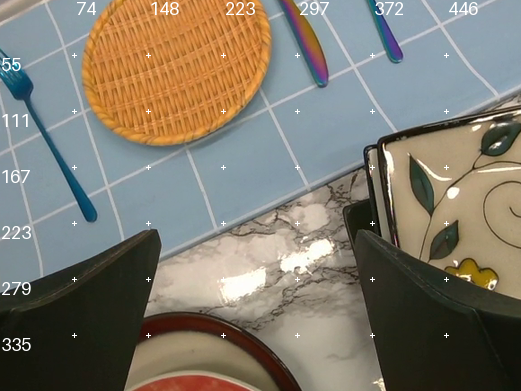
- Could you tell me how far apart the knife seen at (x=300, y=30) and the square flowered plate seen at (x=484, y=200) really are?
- Straight line: 212 mm.
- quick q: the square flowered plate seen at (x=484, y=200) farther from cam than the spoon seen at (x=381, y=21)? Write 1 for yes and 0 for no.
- 0
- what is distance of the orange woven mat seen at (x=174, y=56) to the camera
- Approximately 330 mm.
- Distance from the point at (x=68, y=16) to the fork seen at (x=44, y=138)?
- Estimated: 138 mm.
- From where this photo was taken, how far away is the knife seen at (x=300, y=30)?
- About 317 mm.
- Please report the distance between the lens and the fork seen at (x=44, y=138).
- The fork seen at (x=44, y=138) sits about 346 mm away.
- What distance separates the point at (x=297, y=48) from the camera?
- 317 mm.
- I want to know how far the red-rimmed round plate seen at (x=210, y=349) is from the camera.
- About 269 mm from the camera.
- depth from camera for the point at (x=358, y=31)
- 310 mm or so.
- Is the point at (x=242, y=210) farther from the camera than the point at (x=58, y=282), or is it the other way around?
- The more distant is the point at (x=242, y=210).
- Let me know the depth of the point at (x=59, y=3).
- 382 mm.
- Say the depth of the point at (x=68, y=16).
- Estimated at 376 mm.
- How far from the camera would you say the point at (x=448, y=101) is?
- The camera is 281 mm from the point at (x=448, y=101).
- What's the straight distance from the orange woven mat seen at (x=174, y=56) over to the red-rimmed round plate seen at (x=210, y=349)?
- About 258 mm apart.
